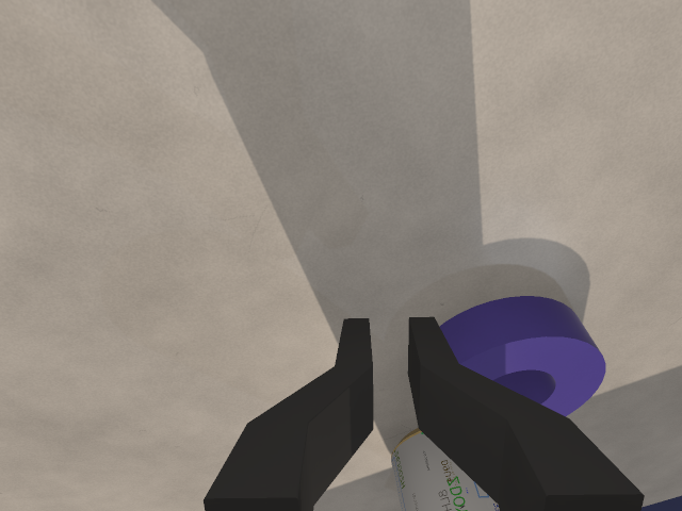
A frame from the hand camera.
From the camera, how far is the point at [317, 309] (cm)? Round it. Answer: 17 cm.
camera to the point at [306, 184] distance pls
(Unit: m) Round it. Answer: 0.13 m.
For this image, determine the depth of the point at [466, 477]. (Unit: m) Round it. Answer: 0.20 m.
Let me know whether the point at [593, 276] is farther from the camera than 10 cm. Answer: Yep.
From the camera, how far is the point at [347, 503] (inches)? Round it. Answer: 11 in.
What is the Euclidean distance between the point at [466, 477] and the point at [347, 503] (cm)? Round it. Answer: 10 cm.
